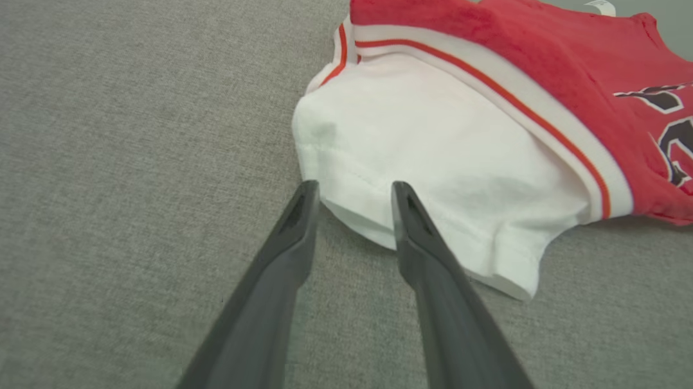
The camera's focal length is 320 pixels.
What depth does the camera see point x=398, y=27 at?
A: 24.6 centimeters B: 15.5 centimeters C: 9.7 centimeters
B
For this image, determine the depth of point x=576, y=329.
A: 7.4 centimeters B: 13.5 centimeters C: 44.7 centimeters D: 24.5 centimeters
B
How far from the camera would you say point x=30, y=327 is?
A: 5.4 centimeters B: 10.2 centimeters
B
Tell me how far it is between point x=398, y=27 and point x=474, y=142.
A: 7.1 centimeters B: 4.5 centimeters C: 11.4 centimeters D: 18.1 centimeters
A
